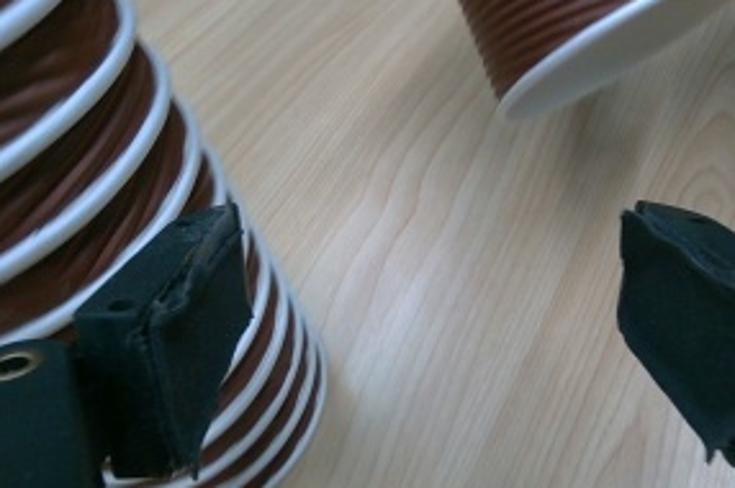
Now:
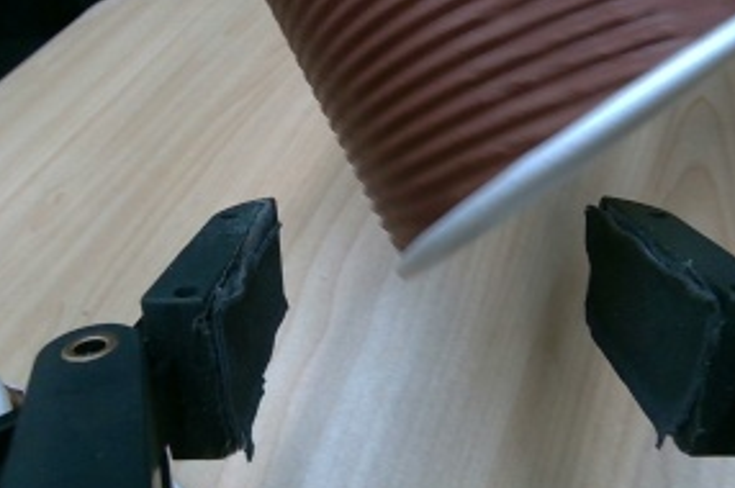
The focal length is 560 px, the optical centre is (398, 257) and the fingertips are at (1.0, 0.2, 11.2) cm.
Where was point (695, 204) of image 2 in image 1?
[718, 141]
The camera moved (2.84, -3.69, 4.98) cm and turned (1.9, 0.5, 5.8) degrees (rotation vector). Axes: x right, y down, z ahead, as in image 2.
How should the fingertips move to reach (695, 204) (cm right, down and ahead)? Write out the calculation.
In image 1: (718, 141)
Lens distortion: small
Without the rotation = (718, 141) rotated by (-1.9, -0.5, -5.8) degrees = (697, 130)
Disparity in y = 130 - 204 = -74 px
Pixels from centre = 130 - 257 = -127 px
Depth = (focal length * move down - pixels from centre * move ahead) / disparity = (560 * (-3.69) - (-127) * 4.98) / (-74) = (-2066.4 - (-632.46)) / (-74) = -1433.94 / (-74) = 19.4 cm
Right of the camera = (x - centre x) * depth / focal length = (695 - 398) * 19.4 / 560 = 10.3 cm
Down from the camera = (y - centre y) * depth / focal length = (204 - 257) * 19.4 / 560 = -1.8 cm
From the fingertips = (right, down, depth) - fingertips = (10.3, -1.8, 19.4) - (1.0, 0.2, 11.2) = (9.3, -2.0, 8.2) cm
Would the fingertips close on that exact spot? no
